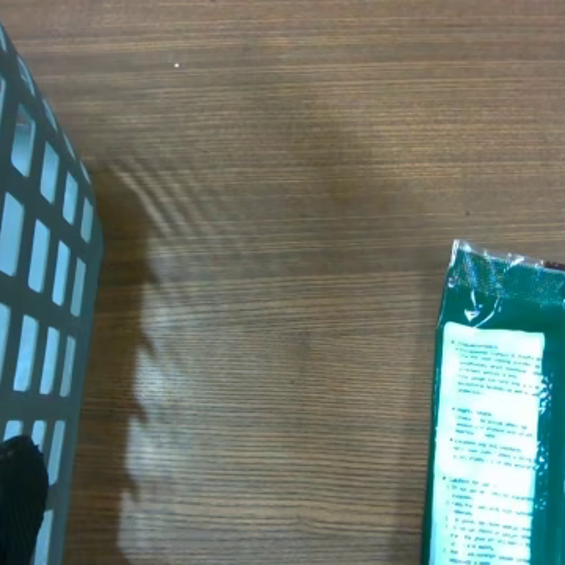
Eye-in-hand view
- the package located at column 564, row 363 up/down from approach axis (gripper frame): down 3.1in
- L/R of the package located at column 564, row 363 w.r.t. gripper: right
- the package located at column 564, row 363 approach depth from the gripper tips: 5.7in
